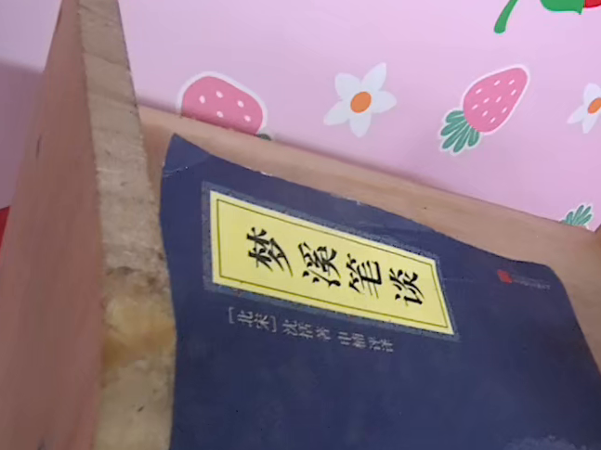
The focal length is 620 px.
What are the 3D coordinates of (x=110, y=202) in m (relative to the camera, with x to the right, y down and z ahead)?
(-0.043, -0.005, 0.154)

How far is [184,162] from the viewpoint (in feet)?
0.68

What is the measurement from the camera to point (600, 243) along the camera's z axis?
44.9 cm

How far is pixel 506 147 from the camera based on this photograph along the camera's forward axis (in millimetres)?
604

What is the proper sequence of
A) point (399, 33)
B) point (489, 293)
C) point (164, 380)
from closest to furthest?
point (164, 380)
point (489, 293)
point (399, 33)

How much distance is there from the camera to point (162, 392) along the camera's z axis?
12.9 cm

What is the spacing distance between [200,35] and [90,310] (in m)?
0.31

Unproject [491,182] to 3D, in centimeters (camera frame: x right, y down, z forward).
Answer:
(20.1, -4.1, 62.9)

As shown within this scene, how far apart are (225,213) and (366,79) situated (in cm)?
31.9

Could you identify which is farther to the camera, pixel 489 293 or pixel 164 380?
pixel 489 293

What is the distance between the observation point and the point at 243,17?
0.43 m

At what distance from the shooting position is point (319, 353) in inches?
7.29

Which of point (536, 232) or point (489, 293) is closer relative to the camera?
point (489, 293)

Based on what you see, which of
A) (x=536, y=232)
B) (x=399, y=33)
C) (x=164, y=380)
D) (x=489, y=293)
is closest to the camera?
(x=164, y=380)

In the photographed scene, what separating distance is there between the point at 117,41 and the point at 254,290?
0.09m

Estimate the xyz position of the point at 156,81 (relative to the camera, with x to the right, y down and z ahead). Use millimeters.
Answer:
(-93, -89, 435)

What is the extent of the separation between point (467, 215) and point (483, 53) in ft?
0.67

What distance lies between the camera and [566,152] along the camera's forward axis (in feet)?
2.11

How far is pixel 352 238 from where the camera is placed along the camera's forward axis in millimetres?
225

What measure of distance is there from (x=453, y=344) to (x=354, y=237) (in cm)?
5.1

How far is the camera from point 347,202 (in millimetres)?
235

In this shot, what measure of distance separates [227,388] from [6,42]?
30.1 centimetres
